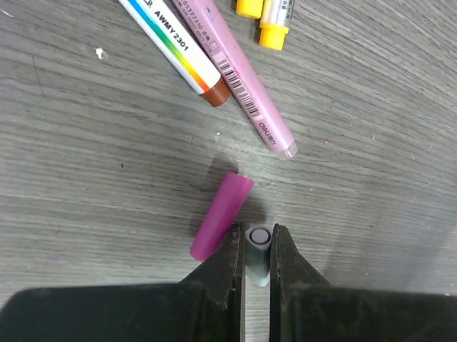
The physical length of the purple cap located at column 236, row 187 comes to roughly 41 mm.
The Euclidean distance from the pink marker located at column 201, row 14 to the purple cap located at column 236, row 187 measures 61 mm.
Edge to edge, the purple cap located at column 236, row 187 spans 11 mm.
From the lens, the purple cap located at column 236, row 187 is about 127 mm away.
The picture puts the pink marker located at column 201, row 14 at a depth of 99 mm.
